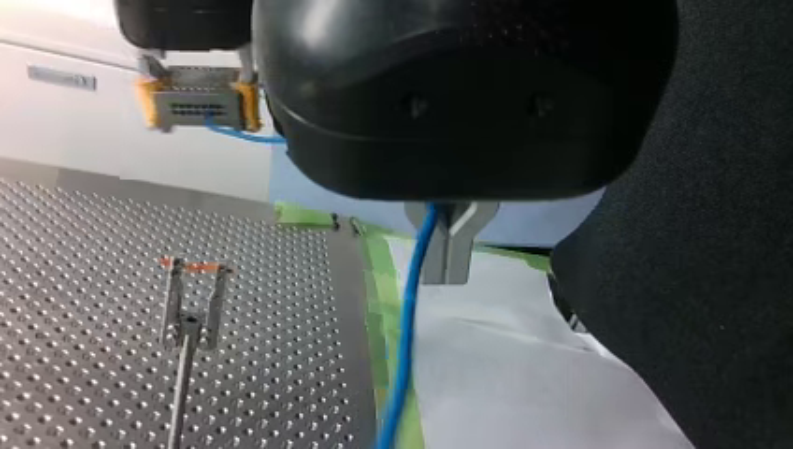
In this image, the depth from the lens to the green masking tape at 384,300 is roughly 66.8 centimetres.
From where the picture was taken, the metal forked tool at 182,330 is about 34.7 centimetres away.
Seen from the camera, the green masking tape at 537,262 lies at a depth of 91.1 centimetres.
